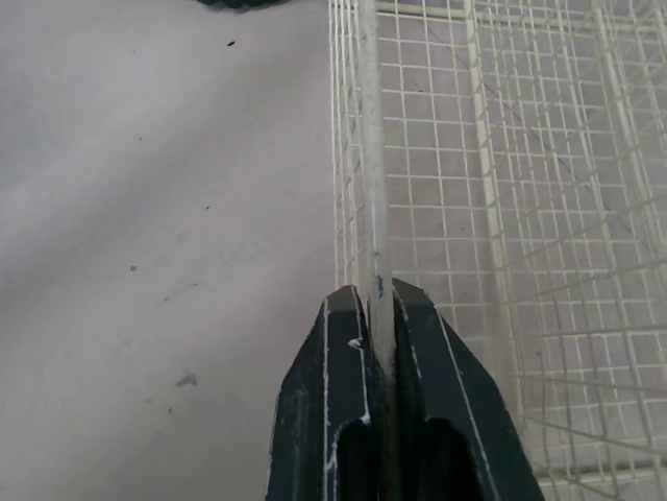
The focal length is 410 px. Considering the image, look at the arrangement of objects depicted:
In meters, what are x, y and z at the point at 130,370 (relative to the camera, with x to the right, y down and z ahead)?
(-0.074, 0.042, 0.151)

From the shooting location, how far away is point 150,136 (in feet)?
0.56

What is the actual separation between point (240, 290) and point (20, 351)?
0.264 feet

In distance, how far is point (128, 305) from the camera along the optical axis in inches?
6.15

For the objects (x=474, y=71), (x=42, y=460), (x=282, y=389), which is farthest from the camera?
(x=474, y=71)

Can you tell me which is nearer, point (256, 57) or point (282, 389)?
point (282, 389)

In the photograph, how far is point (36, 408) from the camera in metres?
0.14

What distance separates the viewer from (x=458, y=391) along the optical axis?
6.1 centimetres

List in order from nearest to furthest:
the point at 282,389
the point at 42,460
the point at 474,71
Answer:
the point at 282,389 → the point at 42,460 → the point at 474,71

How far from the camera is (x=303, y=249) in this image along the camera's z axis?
168mm

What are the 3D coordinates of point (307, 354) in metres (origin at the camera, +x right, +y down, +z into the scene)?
(-0.004, 0.016, 0.066)

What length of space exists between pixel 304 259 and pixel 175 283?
51 mm

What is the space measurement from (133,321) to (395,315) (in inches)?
4.70

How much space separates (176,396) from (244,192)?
8.3 centimetres

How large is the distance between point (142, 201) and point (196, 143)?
0.03m

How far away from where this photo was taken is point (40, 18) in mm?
177

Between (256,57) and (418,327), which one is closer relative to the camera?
(418,327)

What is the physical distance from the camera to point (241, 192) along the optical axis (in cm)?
17.1

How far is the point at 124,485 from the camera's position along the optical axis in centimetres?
14.2

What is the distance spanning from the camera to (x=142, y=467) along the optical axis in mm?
144

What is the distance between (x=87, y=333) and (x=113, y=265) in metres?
0.03

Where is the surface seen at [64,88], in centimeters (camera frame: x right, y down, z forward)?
(-11.3, -7.1, 17.2)
